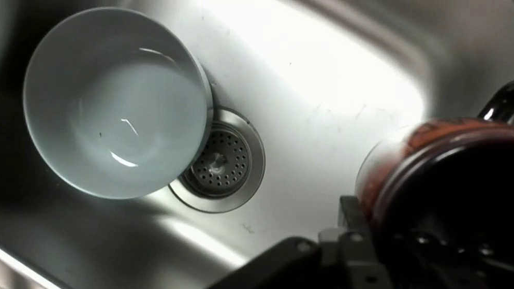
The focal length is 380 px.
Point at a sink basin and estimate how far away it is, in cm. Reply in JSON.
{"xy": [335, 70], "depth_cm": 38.5}
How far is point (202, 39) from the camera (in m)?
0.399
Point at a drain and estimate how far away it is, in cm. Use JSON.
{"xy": [217, 184], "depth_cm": 41.4}
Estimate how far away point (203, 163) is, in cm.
41.3
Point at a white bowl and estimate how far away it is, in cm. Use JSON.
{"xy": [118, 94], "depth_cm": 41.1}
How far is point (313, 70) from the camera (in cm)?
38.8
